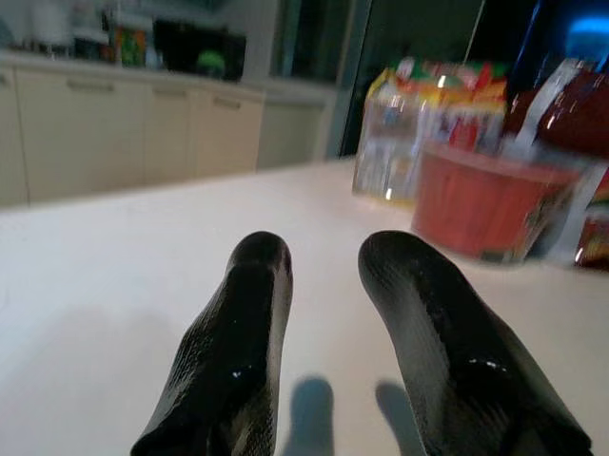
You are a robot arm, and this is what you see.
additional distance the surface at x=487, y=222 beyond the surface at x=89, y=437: 0.180 metres.
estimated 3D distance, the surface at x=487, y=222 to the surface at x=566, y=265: 0.112 metres.
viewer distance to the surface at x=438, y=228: 0.327 metres.
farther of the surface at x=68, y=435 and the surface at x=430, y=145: The surface at x=430, y=145.
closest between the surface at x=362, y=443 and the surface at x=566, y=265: The surface at x=362, y=443.
